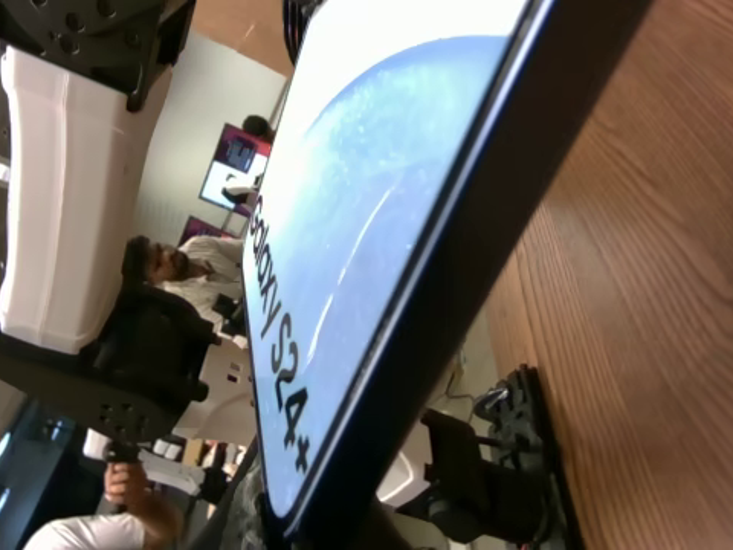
> From the camera, how far is the surface at (49,321)?
[A] 0.177 m [B] 0.267 m
[B]
> Measured from the camera, is the surface at (587,249) farther than the surface at (171,379)?
[A] No [B] Yes
[B]
> How far away from the viewer does the surface at (654,306) sit?
[A] 0.477 m [B] 0.231 m
[A]
> what is distance between the surface at (159,43) and the surface at (684,170)
[A] 0.318 m [B] 0.202 m [C] 0.501 m [D] 0.128 m
[C]
> How distant is the surface at (603,297) from the surface at (171,379)?
[A] 0.432 m [B] 0.206 m [C] 0.099 m [D] 0.906 m
[A]
> Range to the surface at (603,297)?
[A] 1.098 m [B] 0.534 m
[B]
> If I'm looking through this camera, how far away is the surface at (159,43)?
[A] 0.192 m [B] 0.380 m [C] 0.097 m
[A]
